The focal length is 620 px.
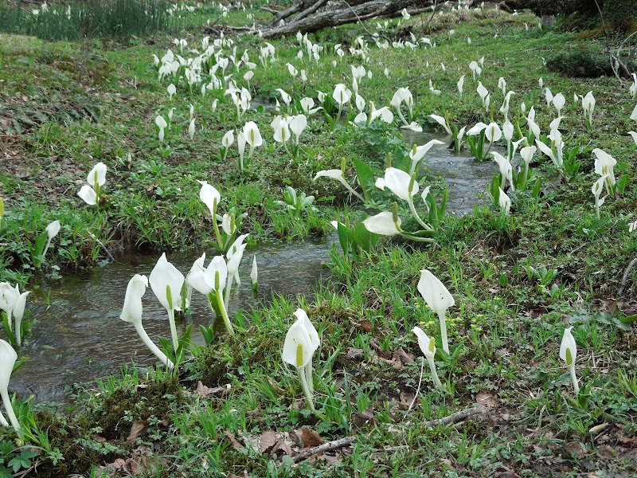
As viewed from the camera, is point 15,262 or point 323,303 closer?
point 323,303

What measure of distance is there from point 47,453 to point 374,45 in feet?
39.5

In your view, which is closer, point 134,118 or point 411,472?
point 411,472

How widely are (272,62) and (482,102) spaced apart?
4.30 m

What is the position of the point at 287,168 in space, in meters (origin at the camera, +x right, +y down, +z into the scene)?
(-0.29, -0.67, 5.88)

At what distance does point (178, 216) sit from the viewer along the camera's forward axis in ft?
16.3

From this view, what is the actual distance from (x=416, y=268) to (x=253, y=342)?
122cm

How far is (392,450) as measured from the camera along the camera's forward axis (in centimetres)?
234

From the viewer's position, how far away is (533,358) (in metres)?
2.84

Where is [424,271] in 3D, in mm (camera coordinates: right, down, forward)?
(440, 133, 2564)

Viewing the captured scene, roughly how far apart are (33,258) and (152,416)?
85.8 inches

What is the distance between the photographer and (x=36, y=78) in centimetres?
746

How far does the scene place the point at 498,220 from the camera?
13.5 feet

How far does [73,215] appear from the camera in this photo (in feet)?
15.6

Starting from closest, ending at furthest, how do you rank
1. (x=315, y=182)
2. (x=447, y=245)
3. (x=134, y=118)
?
(x=447, y=245)
(x=315, y=182)
(x=134, y=118)

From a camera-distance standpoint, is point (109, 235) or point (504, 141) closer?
point (109, 235)

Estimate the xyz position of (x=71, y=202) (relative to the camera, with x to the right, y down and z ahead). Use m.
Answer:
(-2.04, -0.30, 5.11)

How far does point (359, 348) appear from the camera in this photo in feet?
10.1

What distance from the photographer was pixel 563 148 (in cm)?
561

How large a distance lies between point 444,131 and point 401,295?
170 inches

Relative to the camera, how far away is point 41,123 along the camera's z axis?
20.8 feet

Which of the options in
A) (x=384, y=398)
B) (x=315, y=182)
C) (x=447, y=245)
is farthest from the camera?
(x=315, y=182)

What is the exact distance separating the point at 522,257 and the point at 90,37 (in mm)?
6578
